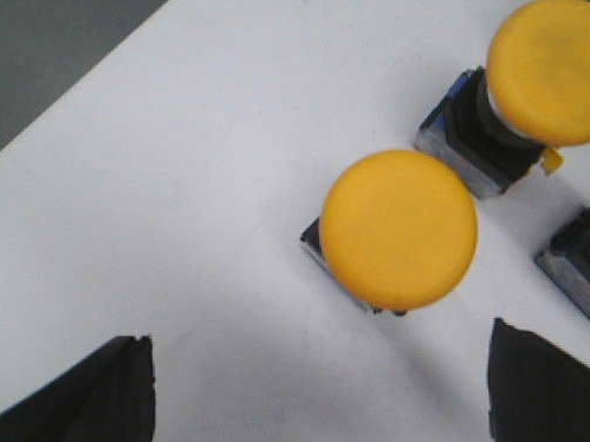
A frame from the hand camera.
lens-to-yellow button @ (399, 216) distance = 5.5 inches
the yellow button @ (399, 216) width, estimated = 1.5 inches
